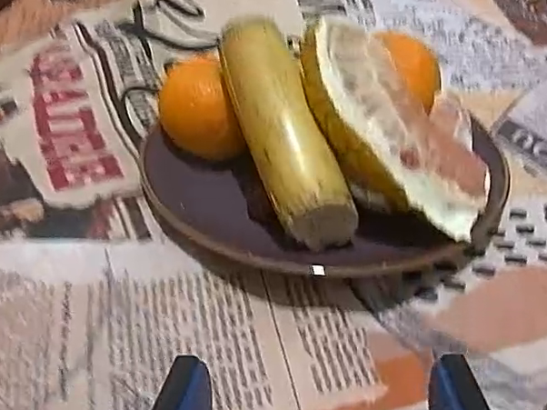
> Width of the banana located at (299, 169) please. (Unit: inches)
I'd estimate 1.2 inches.
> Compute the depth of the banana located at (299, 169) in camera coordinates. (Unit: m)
The depth is 0.229 metres.
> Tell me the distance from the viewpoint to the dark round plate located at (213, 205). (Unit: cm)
Around 26.6 centimetres.
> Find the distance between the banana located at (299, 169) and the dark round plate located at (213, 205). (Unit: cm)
About 5.9 centimetres apart.
